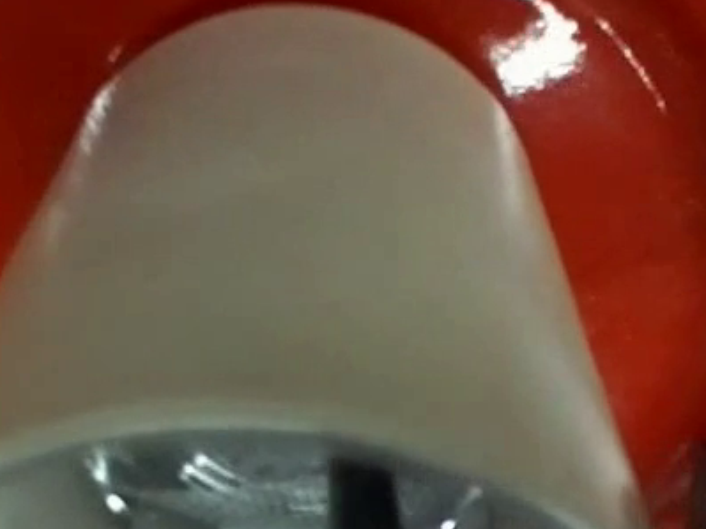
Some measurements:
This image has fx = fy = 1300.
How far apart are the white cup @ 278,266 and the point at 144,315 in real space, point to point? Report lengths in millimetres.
Approx. 18 millimetres.

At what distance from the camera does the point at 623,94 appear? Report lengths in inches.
Approx. 8.8 inches.

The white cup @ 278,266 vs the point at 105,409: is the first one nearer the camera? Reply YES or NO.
NO.

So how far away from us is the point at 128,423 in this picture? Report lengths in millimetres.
Approx. 130 millimetres.

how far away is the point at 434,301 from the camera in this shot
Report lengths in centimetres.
Approx. 15.5 centimetres.

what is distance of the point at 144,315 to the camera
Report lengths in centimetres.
Approx. 14.7 centimetres.

